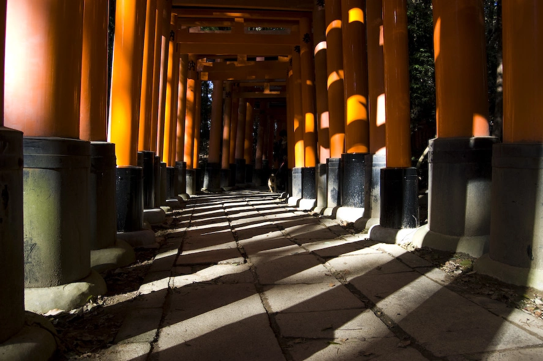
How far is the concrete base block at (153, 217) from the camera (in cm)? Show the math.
Edge pixels: (143, 216), (165, 216)
True span ≈ 36.5 cm
Span in the image = 165 - 143 = 22 px
Focal length ≈ 440 px
Depth = focal length × true span / span in the image = 440 × 36.5 / 22 = 730.0 cm
